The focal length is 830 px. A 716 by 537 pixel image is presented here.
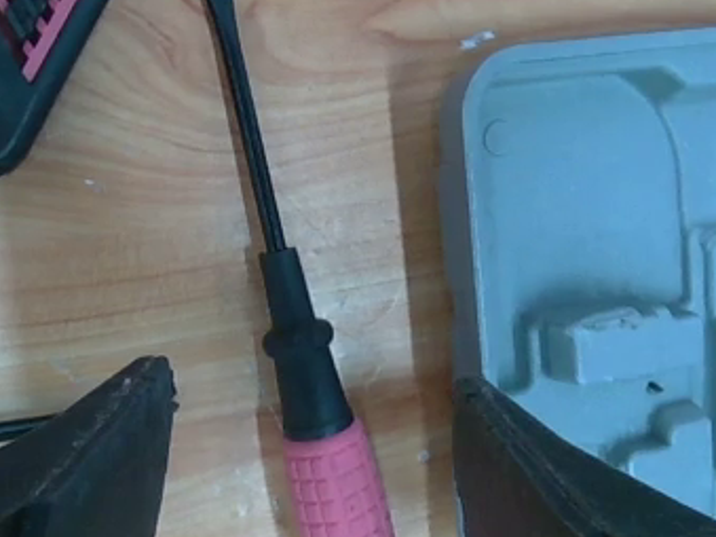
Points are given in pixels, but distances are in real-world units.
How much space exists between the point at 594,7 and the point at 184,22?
0.102m

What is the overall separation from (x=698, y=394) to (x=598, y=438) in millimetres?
31

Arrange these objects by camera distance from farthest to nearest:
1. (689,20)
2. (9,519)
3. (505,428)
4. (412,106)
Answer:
(689,20) > (412,106) > (505,428) > (9,519)

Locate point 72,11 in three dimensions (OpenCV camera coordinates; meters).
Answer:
(-0.054, -0.048, 0.153)

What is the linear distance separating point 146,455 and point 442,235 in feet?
0.323

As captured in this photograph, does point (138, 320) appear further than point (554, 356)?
No

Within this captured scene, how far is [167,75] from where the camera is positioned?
0.576ft

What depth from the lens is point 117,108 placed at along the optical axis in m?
0.173

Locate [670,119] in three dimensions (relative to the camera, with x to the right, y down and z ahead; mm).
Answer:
(79, -38, 214)

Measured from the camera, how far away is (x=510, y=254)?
20.4cm

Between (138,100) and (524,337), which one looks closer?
(138,100)

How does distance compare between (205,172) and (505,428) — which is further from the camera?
(205,172)

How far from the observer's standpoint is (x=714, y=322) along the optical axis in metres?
0.221

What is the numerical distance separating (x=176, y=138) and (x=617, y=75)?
10.6 centimetres

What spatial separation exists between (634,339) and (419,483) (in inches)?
2.51

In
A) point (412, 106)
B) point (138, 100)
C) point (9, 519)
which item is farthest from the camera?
point (412, 106)

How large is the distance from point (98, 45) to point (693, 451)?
17.5 cm

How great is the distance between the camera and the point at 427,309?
20.4cm

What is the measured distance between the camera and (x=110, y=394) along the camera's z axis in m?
0.122

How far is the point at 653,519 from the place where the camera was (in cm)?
8.4

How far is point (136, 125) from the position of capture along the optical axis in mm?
175

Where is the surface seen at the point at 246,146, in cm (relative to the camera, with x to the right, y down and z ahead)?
(-2.4, -2.6, 17.9)

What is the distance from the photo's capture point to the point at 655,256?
219 mm
